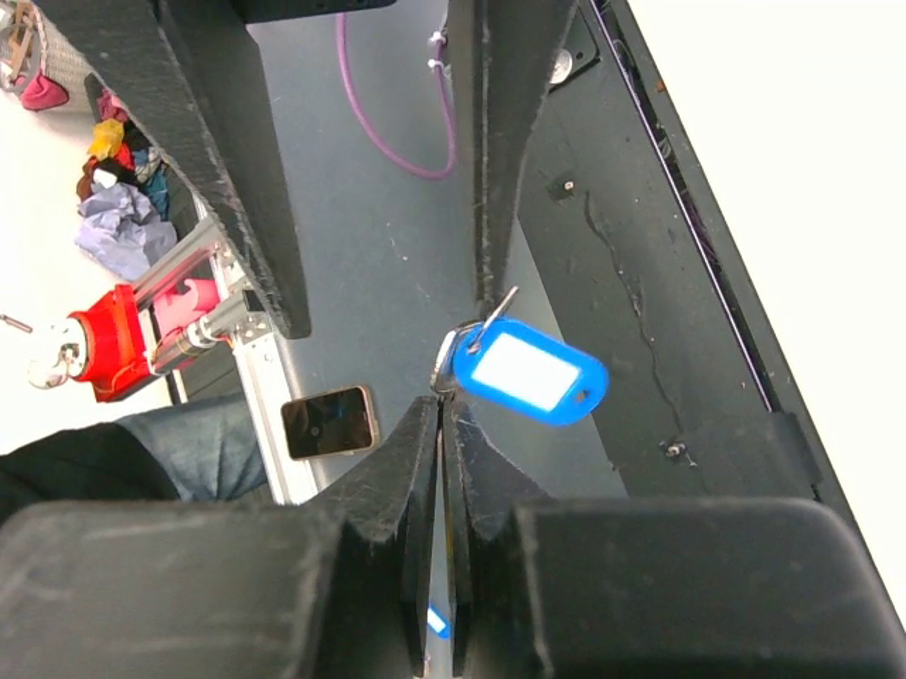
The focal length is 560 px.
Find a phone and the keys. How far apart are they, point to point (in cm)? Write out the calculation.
Phone: at (327, 420), depth ≈ 65.7 cm
Keys: at (453, 355), depth ≈ 13.7 cm
Gap across the image ≈ 17.3 cm
Depth gap = 65.7 − 13.7 = 52.0 cm
Distance = √(gap across the image² + depth gap²) = √(17.3² + 52.0²) = 54.8 cm
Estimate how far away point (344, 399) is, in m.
0.64
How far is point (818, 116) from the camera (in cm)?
39.0
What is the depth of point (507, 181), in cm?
11.1
